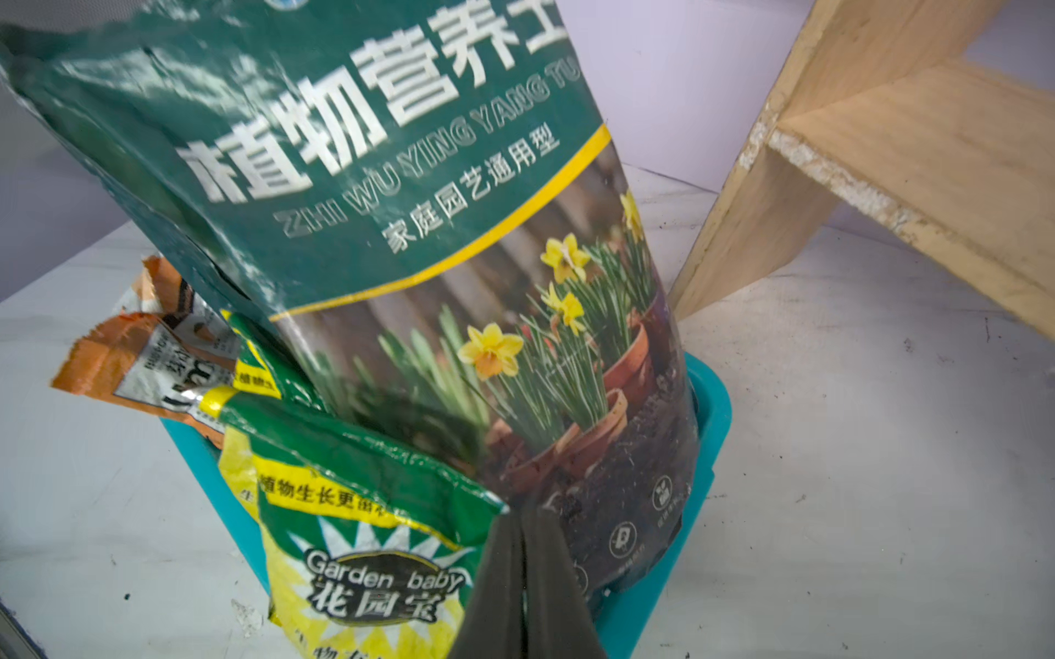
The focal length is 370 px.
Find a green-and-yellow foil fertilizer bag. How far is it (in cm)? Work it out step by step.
Position in the image: (375, 523)
Edges: (284, 631), (363, 428)
Span in the image = √((363 − 284)² + (631 − 428)²) = 218 px
Actual span ≈ 6.7 cm
Distance = focal length × actual span ÷ span in the image = 370 × 6.7 ÷ 218 = 11.4 cm
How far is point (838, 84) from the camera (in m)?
0.226
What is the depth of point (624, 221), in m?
0.177
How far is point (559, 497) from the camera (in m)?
0.158
